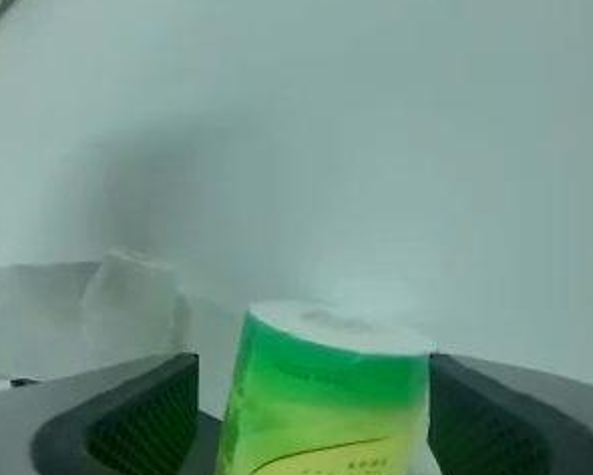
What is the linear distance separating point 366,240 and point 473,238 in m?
0.062

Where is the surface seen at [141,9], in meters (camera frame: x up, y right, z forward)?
(0.326, -0.230, 0.347)

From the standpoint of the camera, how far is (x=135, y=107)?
0.299 m

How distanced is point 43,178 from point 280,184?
406mm

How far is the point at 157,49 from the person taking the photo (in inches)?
11.97

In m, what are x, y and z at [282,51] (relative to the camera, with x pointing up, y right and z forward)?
(0.156, -0.013, 0.228)

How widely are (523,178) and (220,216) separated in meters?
0.206

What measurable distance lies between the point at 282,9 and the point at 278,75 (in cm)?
8.1

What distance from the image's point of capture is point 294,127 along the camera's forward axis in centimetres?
21.2

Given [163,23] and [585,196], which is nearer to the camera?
[585,196]

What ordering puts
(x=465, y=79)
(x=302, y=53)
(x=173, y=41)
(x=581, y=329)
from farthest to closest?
1. (x=173, y=41)
2. (x=302, y=53)
3. (x=465, y=79)
4. (x=581, y=329)

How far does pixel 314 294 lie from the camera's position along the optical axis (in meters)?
0.188

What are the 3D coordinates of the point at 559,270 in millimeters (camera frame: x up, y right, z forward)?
(-21, 143, 134)

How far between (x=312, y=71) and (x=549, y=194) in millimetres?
184

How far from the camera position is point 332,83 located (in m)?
0.205

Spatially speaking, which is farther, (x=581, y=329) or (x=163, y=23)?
(x=163, y=23)

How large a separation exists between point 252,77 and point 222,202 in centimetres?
11.0

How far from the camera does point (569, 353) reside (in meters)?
0.126

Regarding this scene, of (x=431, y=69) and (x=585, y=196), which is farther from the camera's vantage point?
(x=431, y=69)

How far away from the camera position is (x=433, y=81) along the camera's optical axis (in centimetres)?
17.5

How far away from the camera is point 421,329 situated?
0.527 feet

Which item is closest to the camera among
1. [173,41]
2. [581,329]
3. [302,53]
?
[581,329]

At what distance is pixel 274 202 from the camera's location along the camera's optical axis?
0.688 ft
